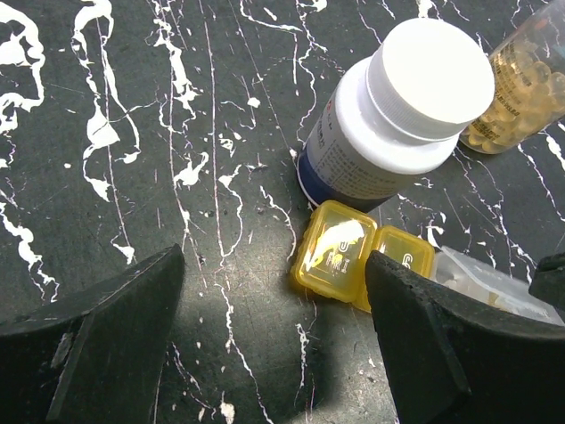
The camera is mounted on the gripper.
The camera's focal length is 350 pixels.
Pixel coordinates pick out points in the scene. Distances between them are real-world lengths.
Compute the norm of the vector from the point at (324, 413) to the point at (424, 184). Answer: 5.1 in.
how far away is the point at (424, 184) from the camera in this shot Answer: 7.9 in.
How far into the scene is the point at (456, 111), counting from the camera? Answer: 4.2 in.
